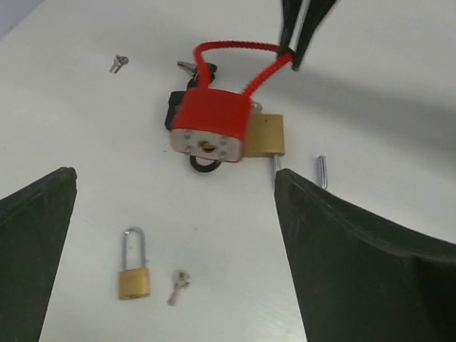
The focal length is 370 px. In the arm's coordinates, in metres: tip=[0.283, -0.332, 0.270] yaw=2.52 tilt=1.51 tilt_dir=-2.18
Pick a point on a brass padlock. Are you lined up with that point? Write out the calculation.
Brass padlock: at (135, 282)
Spot straight below the gripper: (221, 305)
Error right in the picture ≈ -0.083 m
Error up in the picture ≈ 0.020 m
Picture right, in the arm's axes = (cos(yaw), sin(yaw)) = (cos(2.52), sin(2.52)) = (-0.813, 0.582)
Picture up, in the arm's axes = (-sin(yaw), cos(yaw)) = (-0.582, -0.813)
Move = error right × picture right + error up × picture up = -0.083 × (-0.813, 0.582) + 0.020 × (-0.582, -0.813) = (0.056, -0.065) m
Target = tip + move = (0.283, -0.332) + (0.056, -0.065) = (0.339, -0.397) m
Length of the move = √(0.056² + (-0.065)²) = 0.086 m
Lined up (within 0.02 m)? 0.086 ≥ 0.02, so no
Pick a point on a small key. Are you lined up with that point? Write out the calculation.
Small key: at (181, 276)
Spot straight below the gripper: (221, 305)
Error right in the picture ≈ -0.038 m
Error up in the picture ≈ 0.027 m
Picture right, in the arm's axes = (cos(yaw), sin(yaw)) = (cos(2.52), sin(2.52)) = (-0.813, 0.582)
Picture up, in the arm's axes = (-sin(yaw), cos(yaw)) = (-0.582, -0.813)
Move = error right × picture right + error up × picture up = -0.038 × (-0.813, 0.582) + 0.027 × (-0.582, -0.813) = (0.015, -0.044) m
Target = tip + move = (0.283, -0.332) + (0.015, -0.044) = (0.298, -0.376) m
Length of the move = √(0.015² + (-0.044)²) = 0.046 m
Lined up (within 0.02 m)? 0.046 ≥ 0.02, so no
